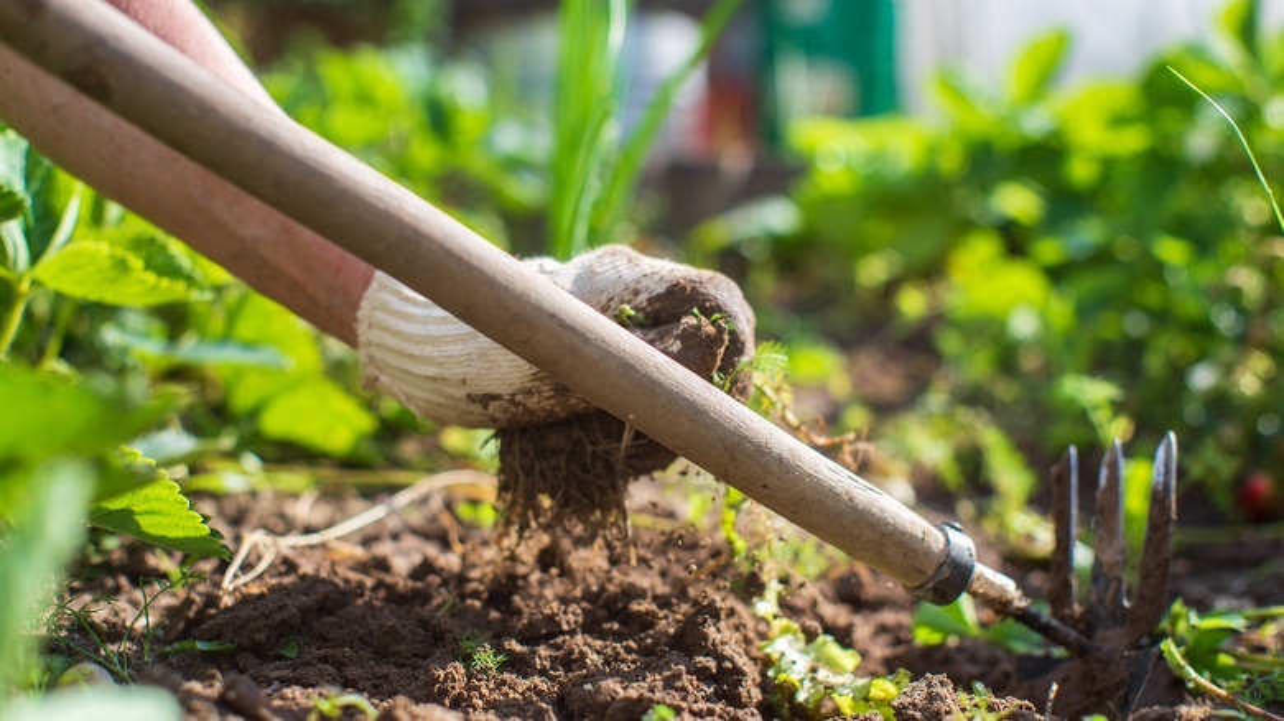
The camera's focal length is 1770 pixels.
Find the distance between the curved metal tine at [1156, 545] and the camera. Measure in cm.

71.0 cm

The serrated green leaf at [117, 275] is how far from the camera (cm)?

74.3 cm

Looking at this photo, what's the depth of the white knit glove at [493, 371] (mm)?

651 mm

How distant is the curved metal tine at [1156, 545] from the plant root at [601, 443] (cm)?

22.9 cm

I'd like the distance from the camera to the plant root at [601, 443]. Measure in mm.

668 mm

